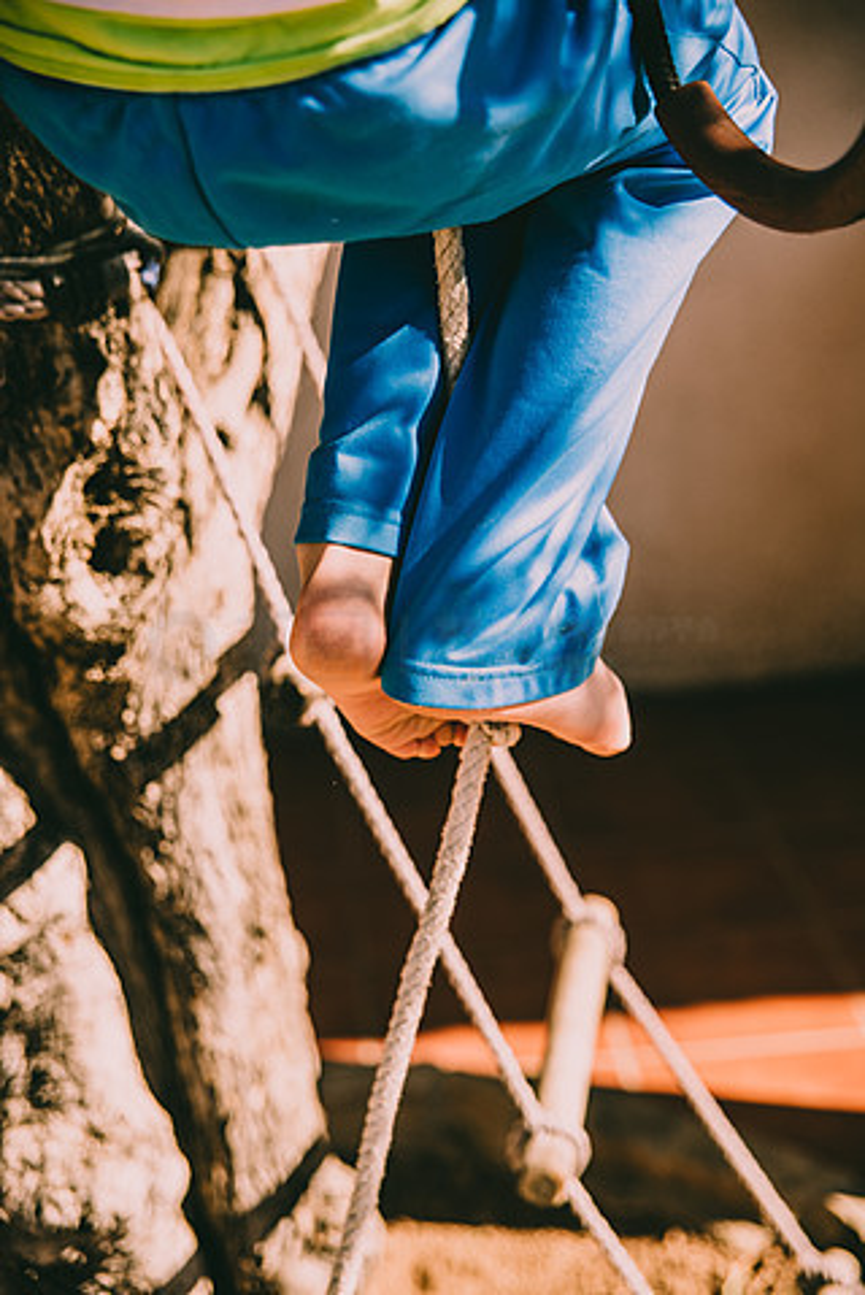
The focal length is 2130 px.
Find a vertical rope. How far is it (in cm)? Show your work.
Pixel: (452, 301)
Endpoints: (447, 231), (452, 387)
Apparent size = √((452 - 447)² + (387 - 231)²) = 156 px
Real size ≈ 11.0 cm
Depth = focal length × real size / apparent size = 2130 × 11.0 / 156 = 150.2 cm
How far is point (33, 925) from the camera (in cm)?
178.6
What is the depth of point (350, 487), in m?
1.507
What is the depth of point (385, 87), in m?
1.292
